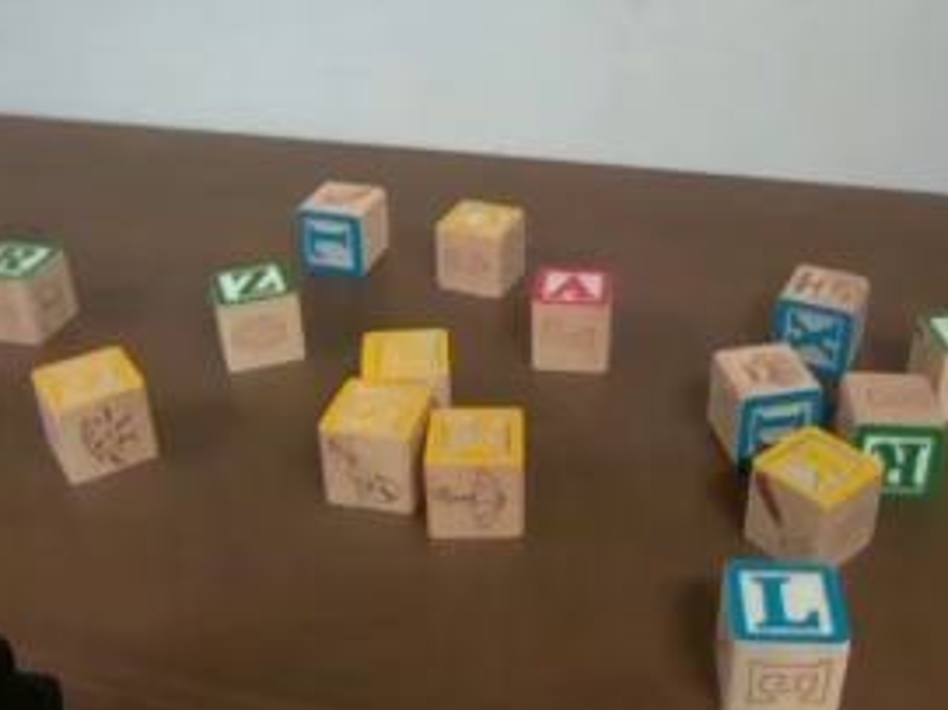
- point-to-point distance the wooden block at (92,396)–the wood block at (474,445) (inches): 5.2
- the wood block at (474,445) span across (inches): 1.2
